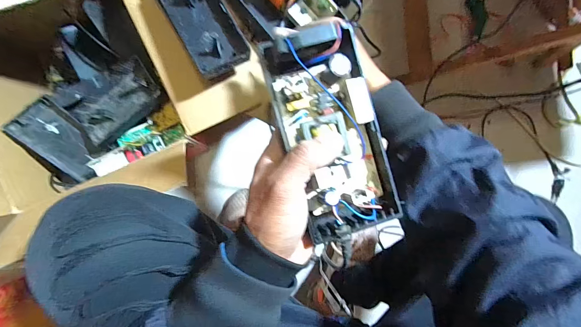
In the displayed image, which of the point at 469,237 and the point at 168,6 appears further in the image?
the point at 168,6

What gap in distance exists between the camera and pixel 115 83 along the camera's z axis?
0.552 metres

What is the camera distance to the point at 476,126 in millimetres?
877

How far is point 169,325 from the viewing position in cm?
22.9

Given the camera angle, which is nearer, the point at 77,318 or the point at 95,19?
the point at 77,318

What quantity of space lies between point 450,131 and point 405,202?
0.078m

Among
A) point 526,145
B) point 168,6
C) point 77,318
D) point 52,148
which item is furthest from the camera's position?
point 526,145

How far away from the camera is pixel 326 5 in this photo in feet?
1.502

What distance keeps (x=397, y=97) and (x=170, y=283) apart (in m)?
0.285

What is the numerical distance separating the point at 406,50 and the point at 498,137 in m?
0.393

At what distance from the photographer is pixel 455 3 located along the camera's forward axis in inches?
33.82

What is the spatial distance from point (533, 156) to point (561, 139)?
150mm

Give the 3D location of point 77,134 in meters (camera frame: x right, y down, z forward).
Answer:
(-0.406, -0.054, 0.559)

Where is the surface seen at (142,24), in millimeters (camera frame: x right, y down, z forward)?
(-243, -229, 484)

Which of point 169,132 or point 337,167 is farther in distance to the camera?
point 169,132

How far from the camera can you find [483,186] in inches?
9.73

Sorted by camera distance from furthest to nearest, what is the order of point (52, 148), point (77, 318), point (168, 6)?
point (52, 148), point (168, 6), point (77, 318)

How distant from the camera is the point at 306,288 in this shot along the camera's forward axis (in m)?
0.774

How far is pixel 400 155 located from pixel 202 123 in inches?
13.32

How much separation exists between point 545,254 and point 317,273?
24.10 inches

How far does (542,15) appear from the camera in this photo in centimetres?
86.4

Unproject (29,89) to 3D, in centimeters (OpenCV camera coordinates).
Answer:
(-56.0, -15.8, 63.0)

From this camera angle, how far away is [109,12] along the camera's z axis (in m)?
0.558
